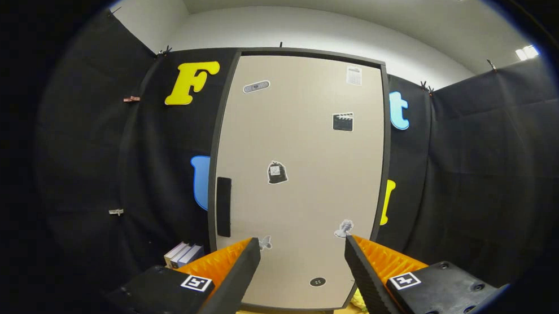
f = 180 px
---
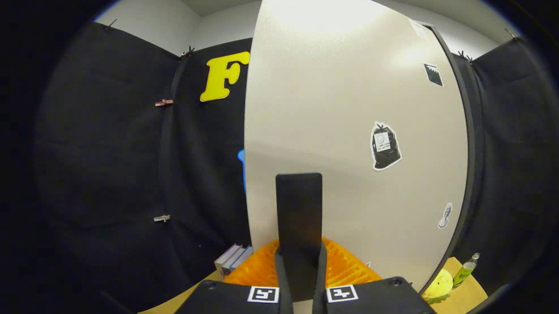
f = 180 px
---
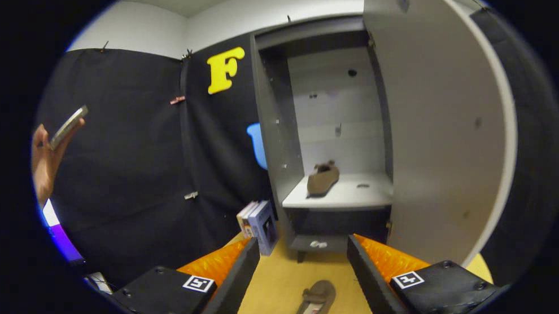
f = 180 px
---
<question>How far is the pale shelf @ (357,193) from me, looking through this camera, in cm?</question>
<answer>52.0</answer>
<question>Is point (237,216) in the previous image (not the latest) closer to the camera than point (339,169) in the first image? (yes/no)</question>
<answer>No</answer>
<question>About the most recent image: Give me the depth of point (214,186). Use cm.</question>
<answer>105.3</answer>
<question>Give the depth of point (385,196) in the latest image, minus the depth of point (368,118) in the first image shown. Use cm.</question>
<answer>9.2</answer>
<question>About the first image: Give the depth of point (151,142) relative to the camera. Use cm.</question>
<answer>82.8</answer>
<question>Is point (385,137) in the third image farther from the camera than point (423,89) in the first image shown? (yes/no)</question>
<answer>No</answer>
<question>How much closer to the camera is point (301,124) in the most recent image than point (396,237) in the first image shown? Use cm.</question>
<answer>18.1</answer>
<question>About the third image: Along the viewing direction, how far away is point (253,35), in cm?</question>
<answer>47.3</answer>
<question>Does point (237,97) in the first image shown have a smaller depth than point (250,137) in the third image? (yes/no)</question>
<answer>Yes</answer>
